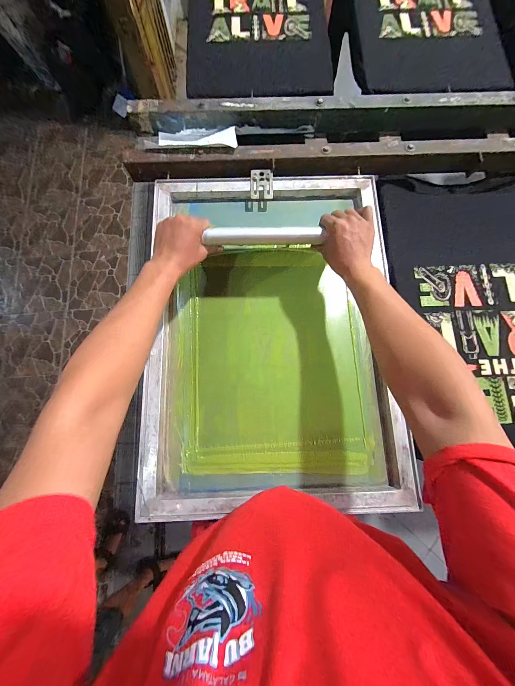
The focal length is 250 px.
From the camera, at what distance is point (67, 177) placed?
70.27 inches

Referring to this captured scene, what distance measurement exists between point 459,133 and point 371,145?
0.321 metres

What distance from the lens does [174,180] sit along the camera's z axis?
593mm

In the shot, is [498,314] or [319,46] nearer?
[498,314]

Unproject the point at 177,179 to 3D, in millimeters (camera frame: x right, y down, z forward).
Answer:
(-193, -392, 594)

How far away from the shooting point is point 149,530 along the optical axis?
4.167 ft

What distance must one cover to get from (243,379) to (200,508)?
0.244 metres

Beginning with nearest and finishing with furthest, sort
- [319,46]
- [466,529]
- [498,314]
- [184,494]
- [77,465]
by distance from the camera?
[466,529], [77,465], [184,494], [498,314], [319,46]

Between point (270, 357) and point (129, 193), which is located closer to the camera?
point (270, 357)

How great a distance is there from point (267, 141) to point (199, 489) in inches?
33.76

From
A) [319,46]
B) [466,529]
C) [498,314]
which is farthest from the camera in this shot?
[319,46]

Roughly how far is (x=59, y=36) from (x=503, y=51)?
241.6cm

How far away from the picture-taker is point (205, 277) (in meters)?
0.553

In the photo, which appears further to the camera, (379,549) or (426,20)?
(426,20)

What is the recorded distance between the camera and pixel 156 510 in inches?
17.41

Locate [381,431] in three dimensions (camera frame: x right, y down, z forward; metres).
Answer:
(0.247, 0.177, 0.493)

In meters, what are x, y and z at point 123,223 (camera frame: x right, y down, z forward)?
(-0.902, -0.804, 1.668)

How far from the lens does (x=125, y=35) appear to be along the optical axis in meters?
1.249

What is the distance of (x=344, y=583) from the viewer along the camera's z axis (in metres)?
0.220

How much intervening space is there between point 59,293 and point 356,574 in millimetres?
2037

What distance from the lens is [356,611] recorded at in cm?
19.4

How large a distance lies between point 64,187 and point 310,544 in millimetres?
2462

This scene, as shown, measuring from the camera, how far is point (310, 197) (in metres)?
0.605
